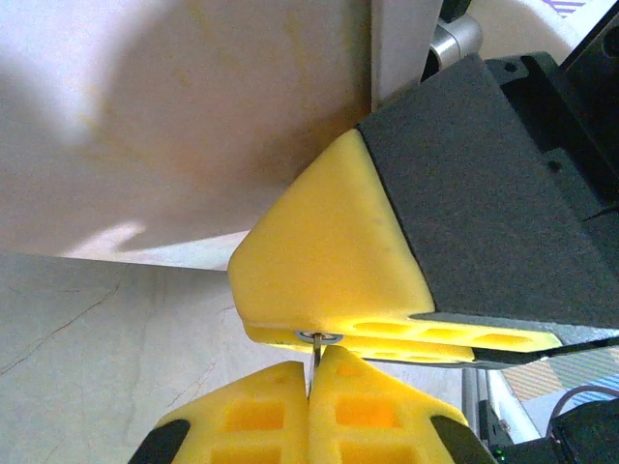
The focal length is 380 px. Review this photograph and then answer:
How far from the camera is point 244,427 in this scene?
7.3 cm

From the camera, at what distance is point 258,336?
0.287ft

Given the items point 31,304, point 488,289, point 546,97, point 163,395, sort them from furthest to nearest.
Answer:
point 163,395 > point 31,304 > point 546,97 > point 488,289

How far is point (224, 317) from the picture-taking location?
7.72 inches

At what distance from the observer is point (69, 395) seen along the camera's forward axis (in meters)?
0.122

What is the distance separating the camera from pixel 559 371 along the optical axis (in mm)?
637

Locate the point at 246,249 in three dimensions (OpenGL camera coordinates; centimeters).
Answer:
(-1.3, -0.4, -8.5)

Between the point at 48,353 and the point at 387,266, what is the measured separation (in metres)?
0.119

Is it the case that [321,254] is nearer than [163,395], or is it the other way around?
[321,254]

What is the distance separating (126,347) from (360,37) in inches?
5.31

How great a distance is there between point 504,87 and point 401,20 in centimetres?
4.1

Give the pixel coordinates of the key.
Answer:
[315, 351]

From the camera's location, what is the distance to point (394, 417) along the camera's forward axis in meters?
0.067

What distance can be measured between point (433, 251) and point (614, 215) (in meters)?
0.047

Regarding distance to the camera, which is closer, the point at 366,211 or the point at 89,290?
the point at 366,211

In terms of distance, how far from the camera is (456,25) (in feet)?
0.374

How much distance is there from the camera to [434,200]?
0.070 meters

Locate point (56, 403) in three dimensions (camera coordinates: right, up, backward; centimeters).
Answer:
(-7.8, -5.3, -11.8)
